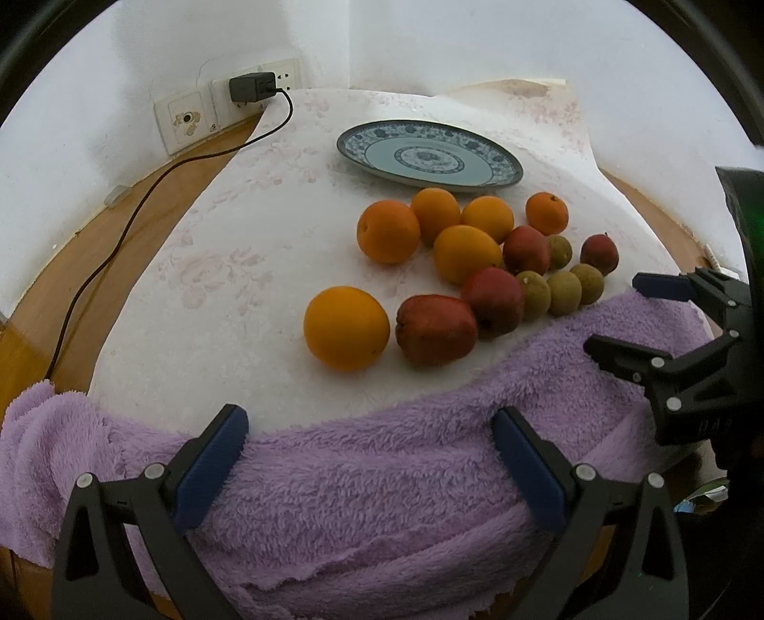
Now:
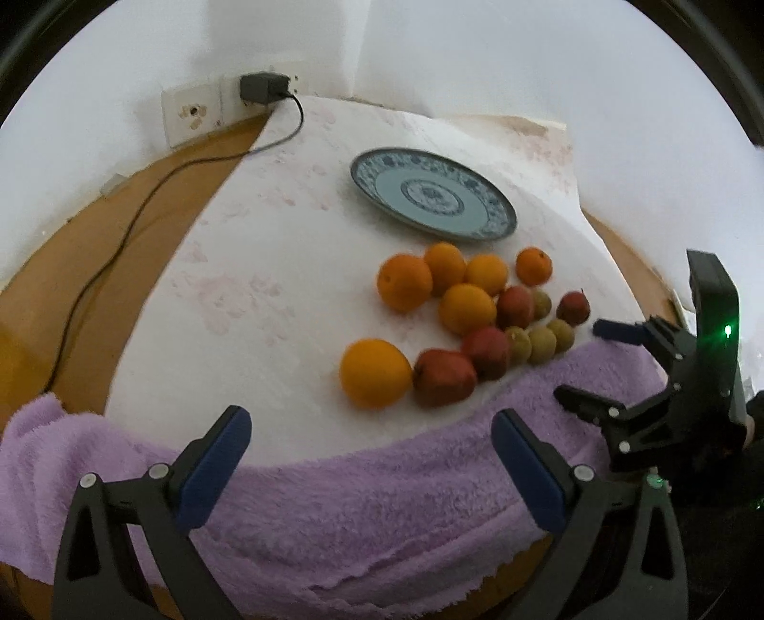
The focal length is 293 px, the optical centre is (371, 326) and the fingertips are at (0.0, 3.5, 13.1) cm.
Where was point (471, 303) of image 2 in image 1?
[466, 242]
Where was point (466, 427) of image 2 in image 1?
[468, 393]
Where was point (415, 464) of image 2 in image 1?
[394, 440]
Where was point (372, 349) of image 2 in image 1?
[338, 297]
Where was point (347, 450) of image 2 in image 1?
[312, 421]
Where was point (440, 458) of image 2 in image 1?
[430, 432]
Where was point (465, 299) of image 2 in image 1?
[458, 239]
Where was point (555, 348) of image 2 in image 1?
[580, 294]
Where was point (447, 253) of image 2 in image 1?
[436, 197]
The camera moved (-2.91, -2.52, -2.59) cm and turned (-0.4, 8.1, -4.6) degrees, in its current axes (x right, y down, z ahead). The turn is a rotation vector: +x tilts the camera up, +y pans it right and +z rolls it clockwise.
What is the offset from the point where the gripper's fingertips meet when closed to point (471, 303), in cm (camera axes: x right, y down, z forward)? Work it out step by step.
Same point in image 1: (466, 242)
Lens distortion: small
Without the rotation = (466, 242) rotated by (0.4, -8.1, 4.6) degrees = (428, 249)
Parallax in y = 249 - 303 = -54 px
Pixels from centre = 249 - 326 = -77 px
Depth = (focal length * move down - pixels from centre * move ahead) / parallax = (293 * (-2.52) - (-77) * (-2.59)) / (-54) = (-738.36 - 199.43) / (-54) = -937.79 / (-54) = 17.4 cm
Right of the camera ~ 6.2 cm
Down from the camera ~ -1.5 cm
From the fingertips = (right, down, depth) - fingertips = (6.2, -1.5, 17.4) - (0.0, 3.5, 13.1) = (6.2, -5.0, 4.3) cm
Between the fingers? no
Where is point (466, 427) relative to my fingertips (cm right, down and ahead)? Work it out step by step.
Same point in image 1: (468, 393)
Lens distortion: too large to triangulate
Estimated depth ~ 14.1 cm
Right of the camera ~ 5.0 cm
Down from the camera ~ 5.3 cm
From the fingertips = (right, down, depth) - fingertips = (5.0, 5.3, 14.1) - (0.0, 3.5, 13.1) = (5.0, 1.8, 1.0) cm
Between the fingers? no
